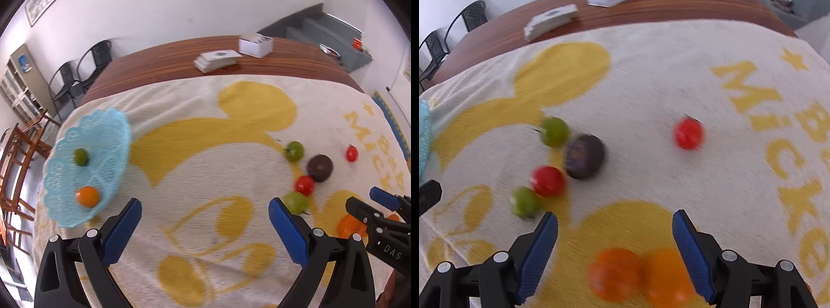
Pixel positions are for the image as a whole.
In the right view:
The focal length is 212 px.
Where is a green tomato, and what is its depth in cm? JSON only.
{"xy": [554, 132], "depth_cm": 19.3}
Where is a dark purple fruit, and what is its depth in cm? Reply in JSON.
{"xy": [584, 156], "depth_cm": 17.0}
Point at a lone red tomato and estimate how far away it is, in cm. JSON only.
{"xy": [688, 133], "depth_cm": 16.7}
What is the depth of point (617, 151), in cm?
19.3
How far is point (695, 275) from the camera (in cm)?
7.8
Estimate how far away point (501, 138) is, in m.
0.233
